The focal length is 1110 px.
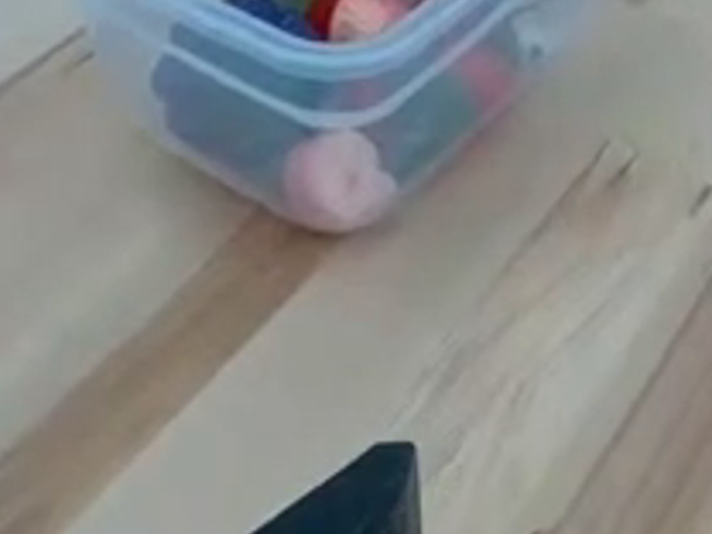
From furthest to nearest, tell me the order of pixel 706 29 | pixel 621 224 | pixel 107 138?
pixel 706 29 > pixel 107 138 > pixel 621 224

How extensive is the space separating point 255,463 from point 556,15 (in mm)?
170

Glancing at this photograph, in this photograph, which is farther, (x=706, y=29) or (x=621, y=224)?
(x=706, y=29)

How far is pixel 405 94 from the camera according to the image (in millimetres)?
281

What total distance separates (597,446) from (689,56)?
0.556 ft

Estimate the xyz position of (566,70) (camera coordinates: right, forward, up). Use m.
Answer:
(0.074, 0.380, 0.068)

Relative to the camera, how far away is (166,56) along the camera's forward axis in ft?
0.967

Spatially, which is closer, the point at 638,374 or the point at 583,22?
the point at 638,374

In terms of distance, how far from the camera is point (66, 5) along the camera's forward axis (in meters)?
0.401

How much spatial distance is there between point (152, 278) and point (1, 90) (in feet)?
0.316

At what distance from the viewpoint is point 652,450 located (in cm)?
28.2

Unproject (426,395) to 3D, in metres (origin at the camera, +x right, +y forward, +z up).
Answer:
(0.020, 0.295, -0.034)

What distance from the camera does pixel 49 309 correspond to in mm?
314

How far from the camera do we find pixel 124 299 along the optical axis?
0.317 meters

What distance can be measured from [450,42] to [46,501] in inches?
5.92

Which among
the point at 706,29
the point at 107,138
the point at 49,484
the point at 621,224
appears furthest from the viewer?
the point at 706,29

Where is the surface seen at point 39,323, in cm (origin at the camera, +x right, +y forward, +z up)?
(-8.4, 31.2, -1.5)

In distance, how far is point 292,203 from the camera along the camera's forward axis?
1.038 feet

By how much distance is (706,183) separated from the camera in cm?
34.5

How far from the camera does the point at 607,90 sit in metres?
0.374

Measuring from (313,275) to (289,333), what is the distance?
22 mm

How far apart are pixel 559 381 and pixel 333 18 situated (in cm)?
14.4
